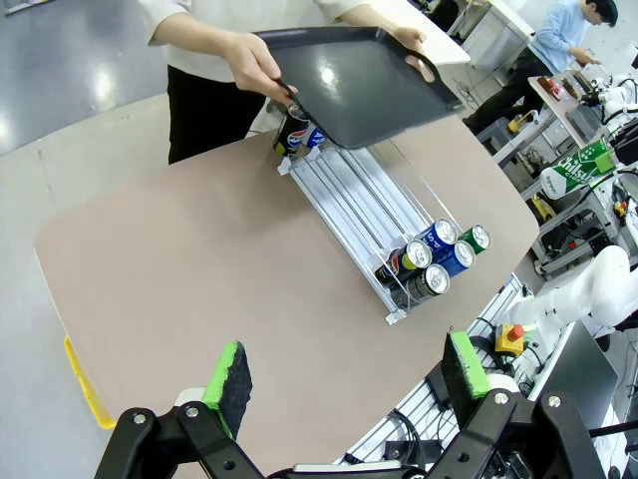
How far away does the spot at (265, 159) sit from the point where this was shot?
(a) 268 mm
(b) 711 mm
(c) 1159 mm
(d) 436 mm
-> (b)
How far into the scene is the spot at (539, 217), counting from the camera?
(a) 1384 mm
(b) 2256 mm
-> (b)
Is the spot at (517, 40) in excess of 2000 mm from the lens?
(a) No
(b) Yes
-> (b)
please estimate depth for the spot at (49, 271)
(a) 470 mm
(b) 324 mm
(c) 224 mm
(d) 155 mm
-> (a)
Depth reading at the spot at (577, 71)?
(a) 2625 mm
(b) 1426 mm
(c) 4832 mm
-> (a)
From this vantage point, how far off is the spot at (409, 62)?
(a) 331 mm
(b) 69 mm
(c) 152 mm
(d) 724 mm
-> (d)
Measure the spot at (517, 40) to the spot at (409, 62), straight line.
(a) 1901 mm
(b) 3528 mm
-> (b)
What is the depth value of the spot at (306, 186)?
(a) 715 mm
(b) 366 mm
(c) 1397 mm
-> (a)
